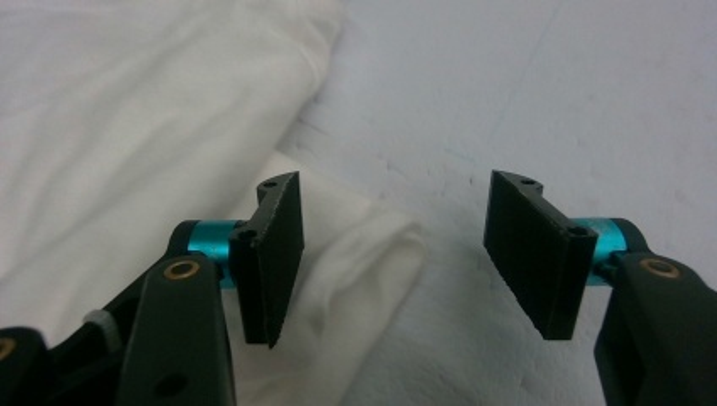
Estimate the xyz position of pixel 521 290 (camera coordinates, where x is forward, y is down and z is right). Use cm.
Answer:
(8.3, 2.0, 3.7)

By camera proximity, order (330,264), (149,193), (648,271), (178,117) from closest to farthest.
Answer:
(648,271)
(330,264)
(149,193)
(178,117)

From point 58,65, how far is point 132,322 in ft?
0.512

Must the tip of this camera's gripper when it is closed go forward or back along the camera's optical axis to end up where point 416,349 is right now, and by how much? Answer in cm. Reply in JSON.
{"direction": "back", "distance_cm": 2.2}

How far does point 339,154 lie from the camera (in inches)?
4.73

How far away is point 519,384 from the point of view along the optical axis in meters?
0.086

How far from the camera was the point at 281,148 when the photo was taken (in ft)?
0.413

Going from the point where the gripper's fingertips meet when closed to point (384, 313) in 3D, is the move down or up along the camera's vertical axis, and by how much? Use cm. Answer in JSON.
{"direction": "down", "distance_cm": 2.3}

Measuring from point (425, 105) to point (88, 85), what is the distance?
0.138 metres

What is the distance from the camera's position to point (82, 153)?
0.442ft

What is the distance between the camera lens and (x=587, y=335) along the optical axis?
0.090 meters

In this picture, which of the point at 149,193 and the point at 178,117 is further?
the point at 178,117

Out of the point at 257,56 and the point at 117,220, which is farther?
the point at 257,56

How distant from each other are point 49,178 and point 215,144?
6.3 centimetres

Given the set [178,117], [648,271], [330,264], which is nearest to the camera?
[648,271]

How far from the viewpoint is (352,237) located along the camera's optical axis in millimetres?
91

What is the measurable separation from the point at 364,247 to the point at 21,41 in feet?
0.648

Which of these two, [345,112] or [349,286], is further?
[345,112]

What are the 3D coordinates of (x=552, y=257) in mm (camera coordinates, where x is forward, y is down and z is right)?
(68, 10, 36)

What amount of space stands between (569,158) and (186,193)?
0.115 m

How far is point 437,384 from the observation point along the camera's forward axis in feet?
0.286

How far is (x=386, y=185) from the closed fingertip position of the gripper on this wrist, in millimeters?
12

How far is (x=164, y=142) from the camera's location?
131mm

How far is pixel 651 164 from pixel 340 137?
0.097 meters

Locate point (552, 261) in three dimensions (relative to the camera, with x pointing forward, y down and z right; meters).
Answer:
(0.068, 0.011, 0.036)

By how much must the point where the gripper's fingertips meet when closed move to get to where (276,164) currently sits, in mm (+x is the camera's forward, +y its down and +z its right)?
(7, -19, -35)

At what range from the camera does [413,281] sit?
9.8 cm
